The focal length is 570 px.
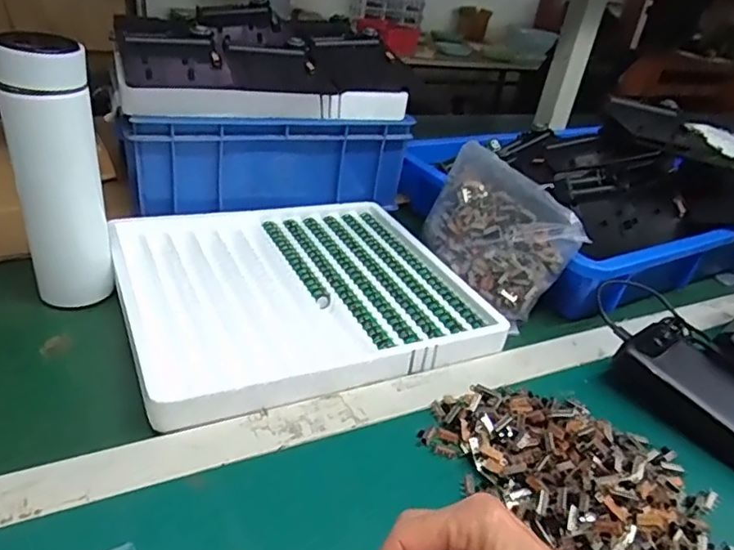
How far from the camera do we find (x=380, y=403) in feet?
1.484

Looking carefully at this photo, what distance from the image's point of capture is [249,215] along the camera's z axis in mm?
672

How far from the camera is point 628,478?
37.3 cm

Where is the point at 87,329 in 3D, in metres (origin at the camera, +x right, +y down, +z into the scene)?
(-0.240, 0.047, 0.489)

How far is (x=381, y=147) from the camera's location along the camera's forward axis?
2.309ft

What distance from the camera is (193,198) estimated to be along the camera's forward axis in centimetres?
64.4

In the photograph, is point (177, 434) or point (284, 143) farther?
point (284, 143)

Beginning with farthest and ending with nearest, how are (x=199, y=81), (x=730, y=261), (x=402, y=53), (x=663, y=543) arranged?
(x=402, y=53)
(x=730, y=261)
(x=199, y=81)
(x=663, y=543)

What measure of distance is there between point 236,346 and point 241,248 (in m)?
0.154

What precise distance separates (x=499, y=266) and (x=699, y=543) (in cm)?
28.9

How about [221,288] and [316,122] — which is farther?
[316,122]

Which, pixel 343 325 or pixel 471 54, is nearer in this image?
pixel 343 325

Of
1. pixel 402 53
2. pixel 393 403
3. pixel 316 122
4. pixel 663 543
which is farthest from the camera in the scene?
pixel 402 53

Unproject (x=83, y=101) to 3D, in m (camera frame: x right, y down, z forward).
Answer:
(-0.227, -0.139, 0.458)

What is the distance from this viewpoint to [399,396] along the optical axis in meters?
0.461

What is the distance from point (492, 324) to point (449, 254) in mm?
112

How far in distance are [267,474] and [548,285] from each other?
339 mm

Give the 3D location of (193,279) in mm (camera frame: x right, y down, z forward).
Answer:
(-167, 4, 548)

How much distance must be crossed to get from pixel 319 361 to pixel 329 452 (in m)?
0.090

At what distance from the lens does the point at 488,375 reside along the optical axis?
19.32 inches

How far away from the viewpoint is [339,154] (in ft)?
2.270

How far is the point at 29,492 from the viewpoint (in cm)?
34.6

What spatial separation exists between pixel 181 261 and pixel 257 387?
20.5 cm
